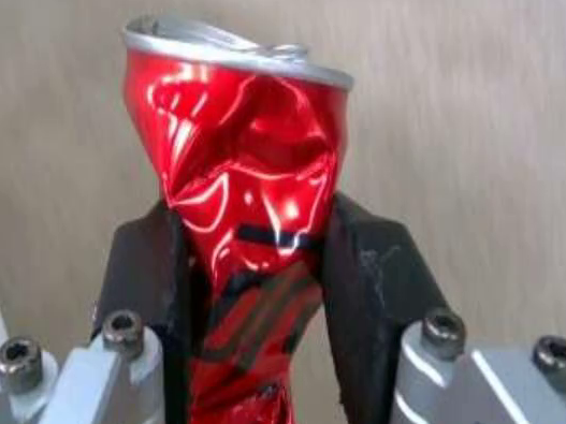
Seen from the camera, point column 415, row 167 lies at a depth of 63.6 cm.
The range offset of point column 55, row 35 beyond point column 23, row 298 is 10.5 cm.
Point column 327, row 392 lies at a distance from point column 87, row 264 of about 28.0 cm.
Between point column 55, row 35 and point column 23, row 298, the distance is 26.6 cm.
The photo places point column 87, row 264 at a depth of 56.1 cm.
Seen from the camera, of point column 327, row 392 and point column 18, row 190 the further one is point column 18, row 190.
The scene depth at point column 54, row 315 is 53.2 cm.
